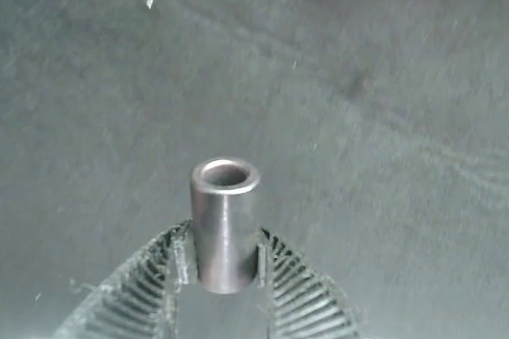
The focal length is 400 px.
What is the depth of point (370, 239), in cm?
23.9
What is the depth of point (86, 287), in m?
0.22
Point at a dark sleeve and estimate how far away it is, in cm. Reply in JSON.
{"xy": [226, 223], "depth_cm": 11.1}
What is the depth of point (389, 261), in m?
0.24
